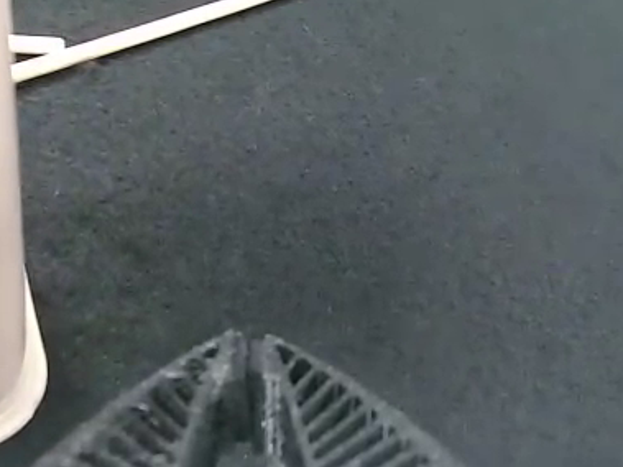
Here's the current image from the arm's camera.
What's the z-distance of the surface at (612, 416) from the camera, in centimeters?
~22.0 centimeters

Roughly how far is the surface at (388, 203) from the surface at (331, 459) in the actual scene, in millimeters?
~148 millimeters

